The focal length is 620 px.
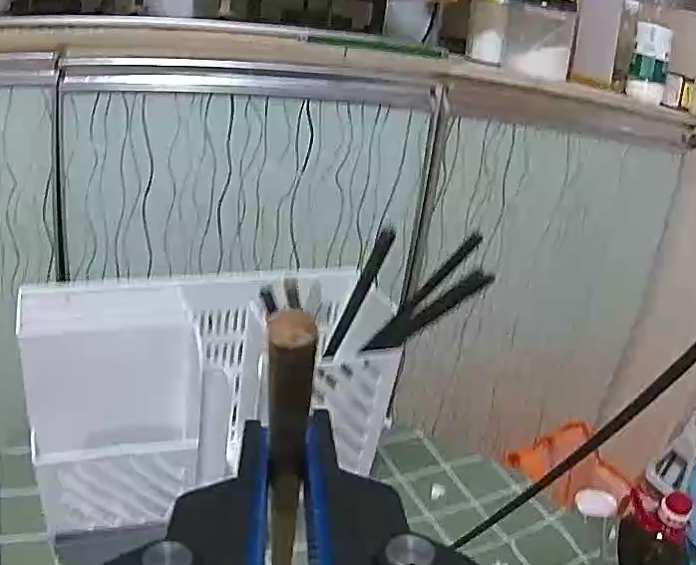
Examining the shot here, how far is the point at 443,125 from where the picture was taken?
2.381ft

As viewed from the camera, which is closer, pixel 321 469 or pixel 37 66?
pixel 321 469

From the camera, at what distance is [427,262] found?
2.634 feet

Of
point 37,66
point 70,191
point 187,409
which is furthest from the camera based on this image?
point 70,191

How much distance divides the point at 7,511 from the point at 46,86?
1.507 feet

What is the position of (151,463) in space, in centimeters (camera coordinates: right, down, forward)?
(-12.0, 11.3, 35.3)

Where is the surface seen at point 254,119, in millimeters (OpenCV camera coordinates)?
(-105, -189, 684)

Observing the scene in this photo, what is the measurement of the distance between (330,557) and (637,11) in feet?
3.313

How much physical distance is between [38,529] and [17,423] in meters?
0.461

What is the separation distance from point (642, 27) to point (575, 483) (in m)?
0.704

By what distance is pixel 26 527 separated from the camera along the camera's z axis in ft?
1.268

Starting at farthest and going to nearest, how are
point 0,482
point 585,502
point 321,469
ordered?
point 585,502 → point 0,482 → point 321,469

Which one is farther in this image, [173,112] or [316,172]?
[316,172]

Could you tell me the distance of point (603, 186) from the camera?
0.825 metres

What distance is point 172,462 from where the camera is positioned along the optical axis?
0.360 meters

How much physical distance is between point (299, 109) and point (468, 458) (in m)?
0.426

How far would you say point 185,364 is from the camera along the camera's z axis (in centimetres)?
35.0

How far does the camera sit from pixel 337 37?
75.0cm

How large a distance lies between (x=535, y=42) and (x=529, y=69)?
0.047 meters

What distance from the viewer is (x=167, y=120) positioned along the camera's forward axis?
660mm

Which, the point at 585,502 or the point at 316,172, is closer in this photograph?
the point at 316,172

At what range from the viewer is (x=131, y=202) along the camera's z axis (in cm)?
69.0

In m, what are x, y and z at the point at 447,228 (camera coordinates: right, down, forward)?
(0.129, -0.070, 0.788)
